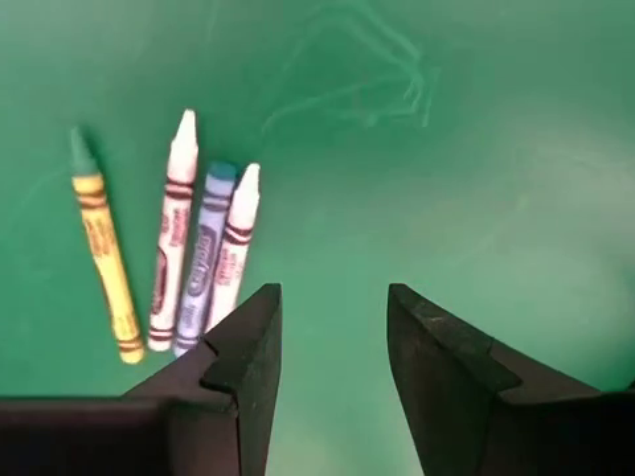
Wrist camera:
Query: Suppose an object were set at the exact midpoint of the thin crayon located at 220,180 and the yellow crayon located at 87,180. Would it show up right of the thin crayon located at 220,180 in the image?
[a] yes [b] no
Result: [b]
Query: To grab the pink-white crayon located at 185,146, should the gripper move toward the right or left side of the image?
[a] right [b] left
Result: [b]
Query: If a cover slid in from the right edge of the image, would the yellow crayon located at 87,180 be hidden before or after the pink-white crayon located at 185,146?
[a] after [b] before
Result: [a]
